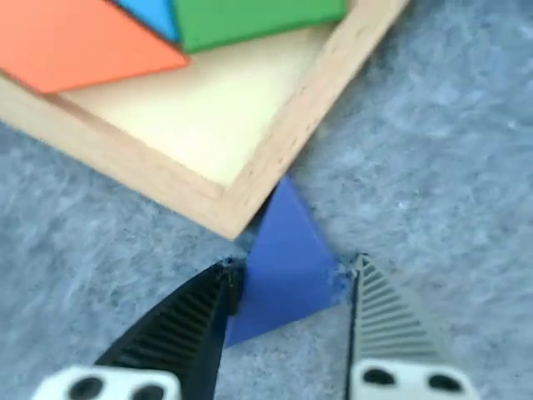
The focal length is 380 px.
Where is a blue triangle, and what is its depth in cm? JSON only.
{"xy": [291, 264], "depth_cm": 11.5}
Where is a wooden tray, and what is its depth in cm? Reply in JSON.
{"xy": [202, 137], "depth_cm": 10.1}
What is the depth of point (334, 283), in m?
0.12
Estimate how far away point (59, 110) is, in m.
0.09
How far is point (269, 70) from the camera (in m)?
0.09
